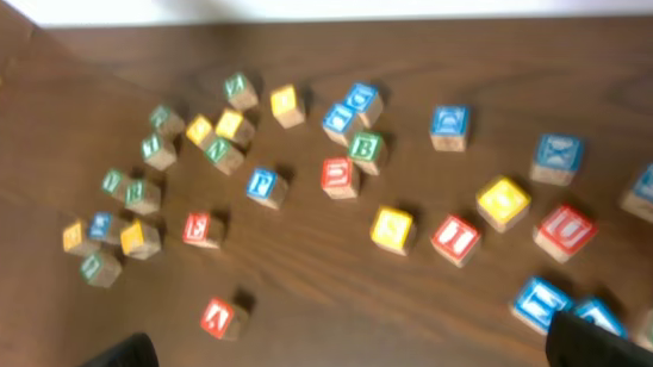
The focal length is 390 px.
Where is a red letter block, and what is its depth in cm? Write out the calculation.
Location: (455, 238)
Edge pixels: (443, 257), (468, 222)
Size in pixels = sqrt((468 - 443)^2 + (257 - 222)^2) = 43 px
Physical size: about 3.7 cm
Distance = focal length * physical size / size in pixels = 390 * 3.7 / 43 = 33.6 cm
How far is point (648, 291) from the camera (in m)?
0.295
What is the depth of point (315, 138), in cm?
45.4
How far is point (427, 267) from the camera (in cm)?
36.0
